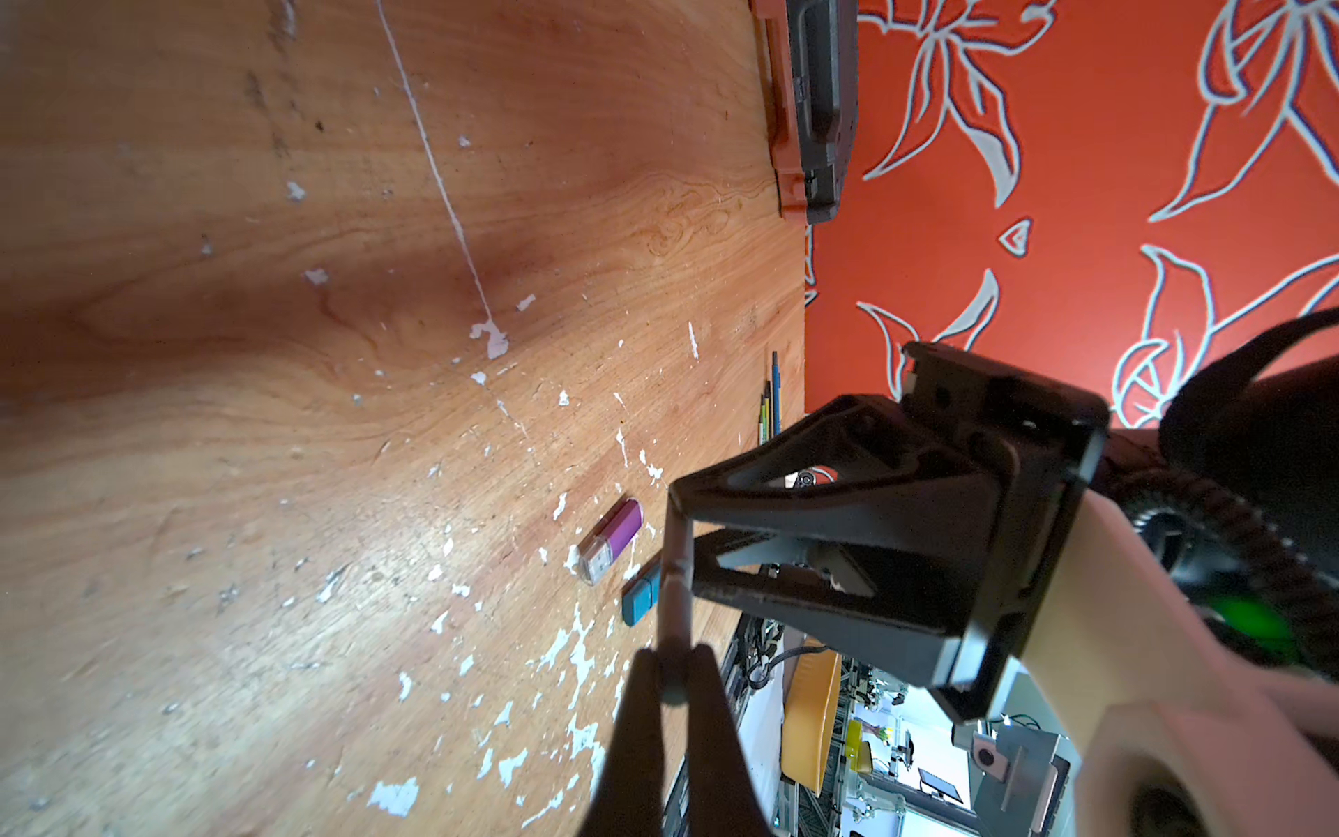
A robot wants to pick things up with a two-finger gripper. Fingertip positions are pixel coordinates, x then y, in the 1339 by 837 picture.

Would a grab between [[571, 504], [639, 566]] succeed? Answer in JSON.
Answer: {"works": false, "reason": "slips"}

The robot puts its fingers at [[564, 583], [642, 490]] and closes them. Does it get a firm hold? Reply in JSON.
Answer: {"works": true}

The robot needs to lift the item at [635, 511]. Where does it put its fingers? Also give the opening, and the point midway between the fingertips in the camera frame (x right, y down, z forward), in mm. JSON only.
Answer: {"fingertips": [[563, 587], [644, 499]], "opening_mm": 73, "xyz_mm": [-34, 63, 238]}

